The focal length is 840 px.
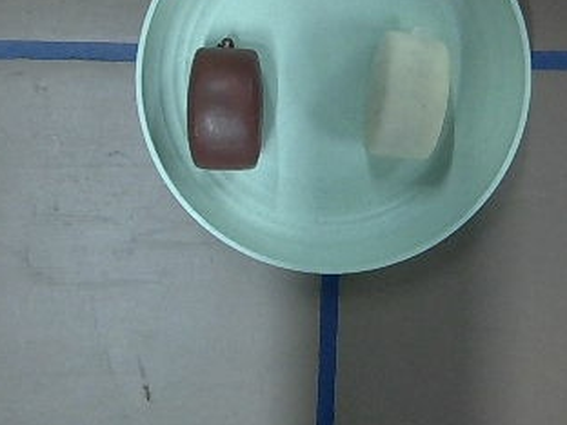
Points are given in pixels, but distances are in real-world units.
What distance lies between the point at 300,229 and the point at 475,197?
9.3 centimetres

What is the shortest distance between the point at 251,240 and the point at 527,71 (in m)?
0.164

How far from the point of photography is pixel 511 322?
1.572 ft

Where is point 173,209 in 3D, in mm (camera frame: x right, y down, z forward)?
(-60, -2, 458)

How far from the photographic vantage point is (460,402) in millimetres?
491

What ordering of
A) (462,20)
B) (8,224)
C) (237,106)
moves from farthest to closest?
1. (8,224)
2. (462,20)
3. (237,106)

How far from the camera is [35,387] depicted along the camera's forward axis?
1.589 feet

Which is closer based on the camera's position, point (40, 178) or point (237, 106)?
point (237, 106)

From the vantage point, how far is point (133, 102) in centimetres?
44.2

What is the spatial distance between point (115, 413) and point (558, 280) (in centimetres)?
26.1

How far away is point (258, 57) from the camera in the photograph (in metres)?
0.419

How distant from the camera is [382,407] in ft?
1.612

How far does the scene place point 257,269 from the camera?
0.468 m

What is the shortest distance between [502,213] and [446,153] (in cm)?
4.9

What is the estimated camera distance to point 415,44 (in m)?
0.413

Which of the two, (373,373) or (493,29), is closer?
(493,29)

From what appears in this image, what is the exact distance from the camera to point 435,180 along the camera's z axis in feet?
1.470

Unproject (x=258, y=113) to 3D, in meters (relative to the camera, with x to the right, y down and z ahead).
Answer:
(-0.012, -0.049, 0.410)

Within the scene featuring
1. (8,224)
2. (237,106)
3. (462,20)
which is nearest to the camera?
(237,106)

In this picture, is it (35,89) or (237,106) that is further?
(35,89)

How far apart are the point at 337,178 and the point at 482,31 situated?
0.108m

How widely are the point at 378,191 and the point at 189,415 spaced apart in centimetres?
16.9

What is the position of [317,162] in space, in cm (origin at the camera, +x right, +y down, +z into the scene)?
(1.8, -2.7, 45.0)
